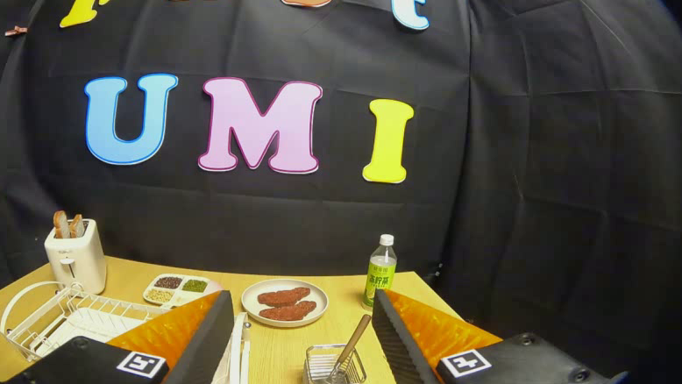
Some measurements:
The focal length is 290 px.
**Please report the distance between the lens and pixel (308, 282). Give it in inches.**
26.6 inches

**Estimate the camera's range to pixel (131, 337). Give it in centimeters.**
7.6 centimeters

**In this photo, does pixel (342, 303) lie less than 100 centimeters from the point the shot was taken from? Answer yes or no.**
Yes

